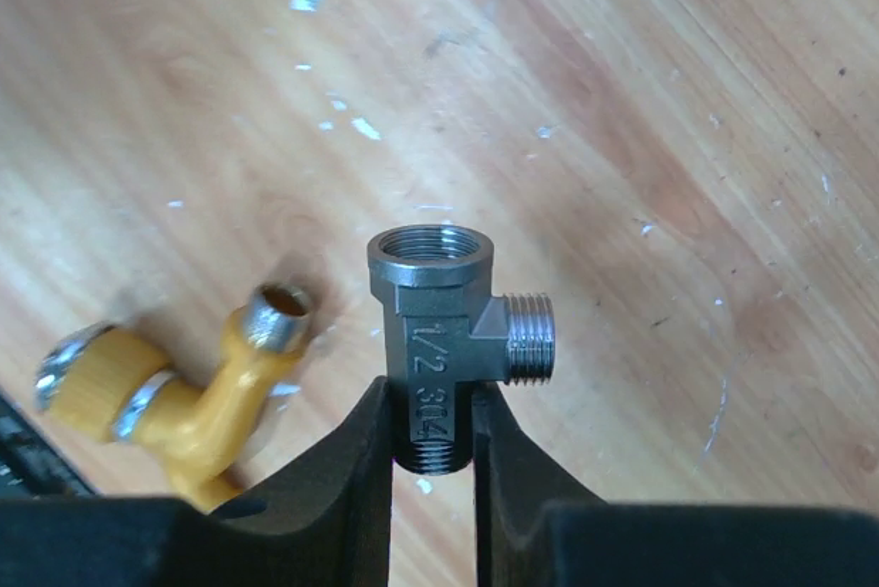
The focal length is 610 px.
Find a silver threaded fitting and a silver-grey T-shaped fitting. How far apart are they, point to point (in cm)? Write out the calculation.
Silver threaded fitting: at (530, 309), depth ~ 12.8 cm
Silver-grey T-shaped fitting: at (467, 337), depth ~ 12.4 cm
Difference across the image ~ 1.4 cm
Depth difference = 12.8 - 12.4 = 0.4 cm
Straight-line distance = sqrt(difference across the image**2 + depth difference**2) = sqrt(1.4**2 + 0.4**2) = 1.5 cm
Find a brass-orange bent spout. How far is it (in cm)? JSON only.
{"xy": [112, 391], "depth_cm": 20.7}
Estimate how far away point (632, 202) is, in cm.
17.2
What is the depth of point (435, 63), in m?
0.174
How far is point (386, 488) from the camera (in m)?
0.082
